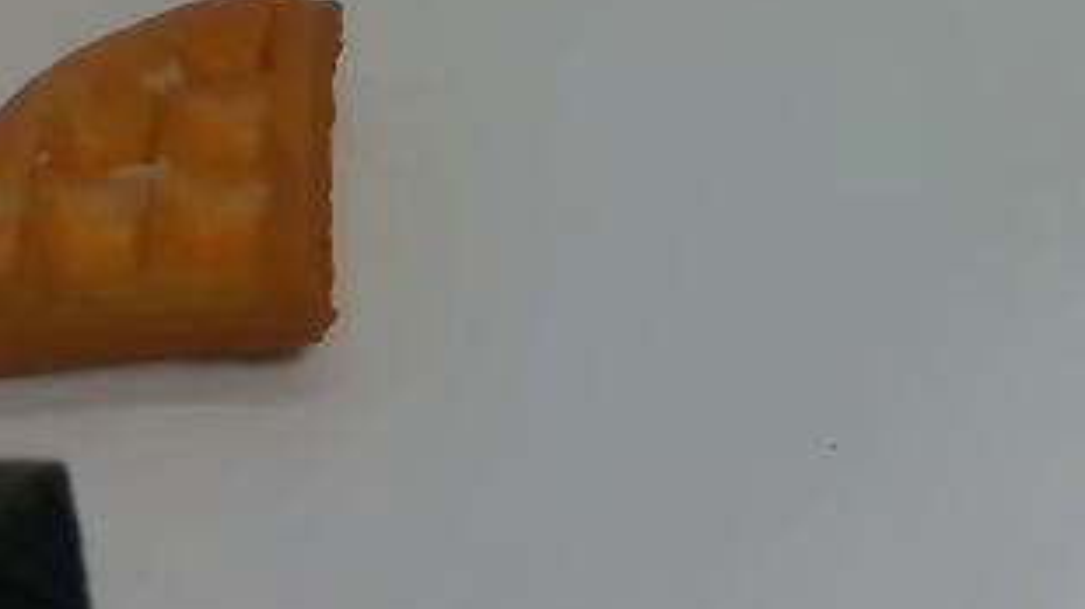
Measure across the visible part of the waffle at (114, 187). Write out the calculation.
Physical size: about 7.0 cm
Edges: (104, 38), (127, 363)
Size in the image = sqrt((127 - 104)^2 + (363 - 38)^2) = 326 px
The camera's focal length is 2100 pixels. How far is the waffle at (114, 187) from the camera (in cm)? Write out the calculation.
Distance from the camera = focal length * physical size / size in the image = 2100 * 7.0 / 326 = 45.1 cm
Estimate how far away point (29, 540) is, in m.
0.105
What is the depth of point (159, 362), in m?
0.435
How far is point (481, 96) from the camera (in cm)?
48.3
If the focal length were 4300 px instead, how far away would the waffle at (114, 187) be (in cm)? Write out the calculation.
Distance from the camera = focal length * physical size / size in the image = 4300 * 7.0 / 326 = 92.3 cm
